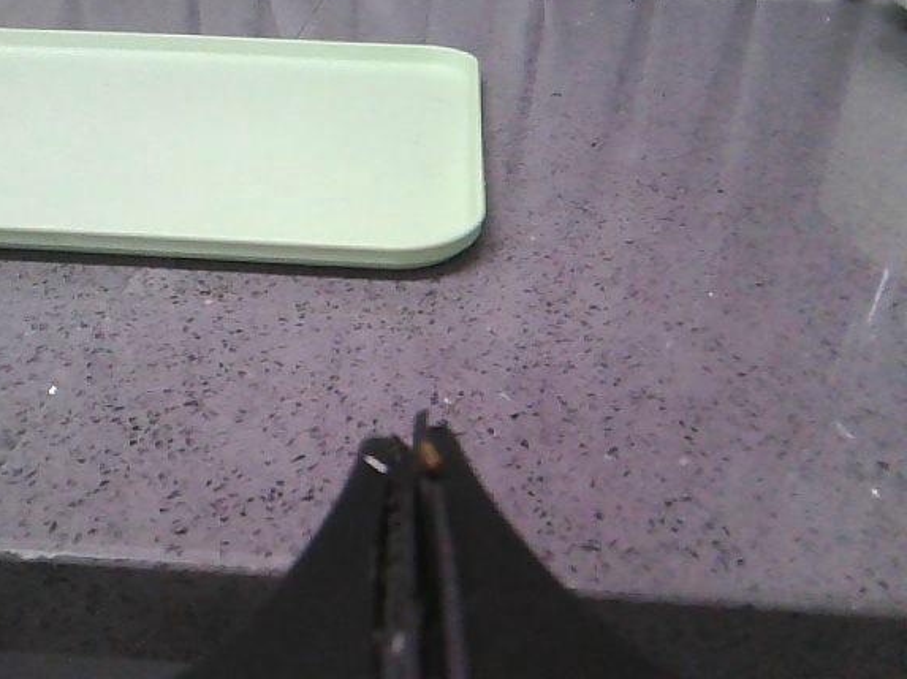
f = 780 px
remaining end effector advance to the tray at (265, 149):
27.4 centimeters
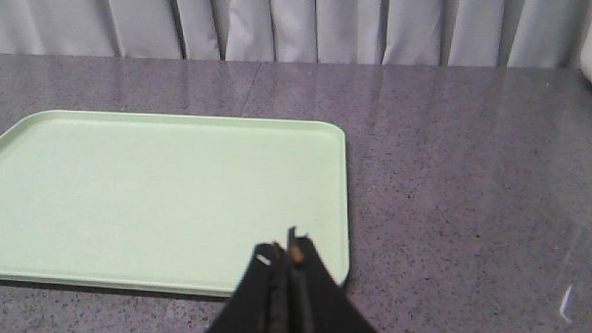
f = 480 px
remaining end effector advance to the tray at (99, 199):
29.4 centimeters
